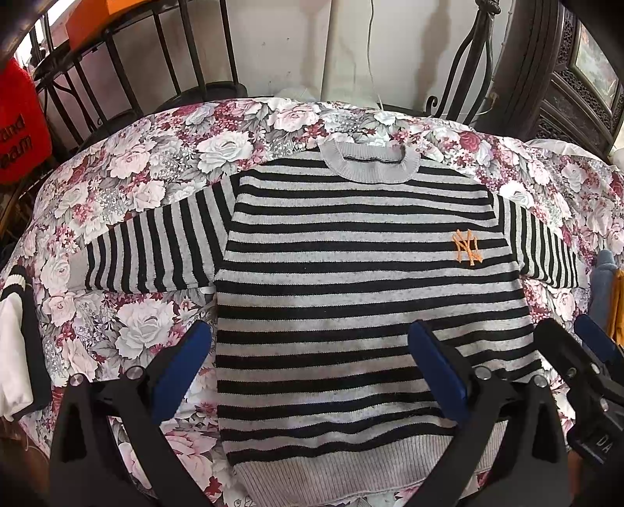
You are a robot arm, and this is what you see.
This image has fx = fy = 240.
Input: Distance from camera to the spot at pixel (173,190): does it exceed 60 cm?
Output: nope
Input: Measure how far the floral cloth seen at (148,187) and the spot at pixel (173,190) are from each other.
Output: 5.8 cm
Input: Where along the depth axis is the striped sweater seen at (351,296), counting from the camera?
Output: 31.4 cm
Input: camera to the floral cloth seen at (148,187) longer than camera to the spot at pixel (442,324)?
Output: yep
Input: I'd like the distance from the camera to the spot at pixel (244,349).
Output: 27.7 cm
Input: Depth to the spot at pixel (231,294), please.
Output: 31.0 cm
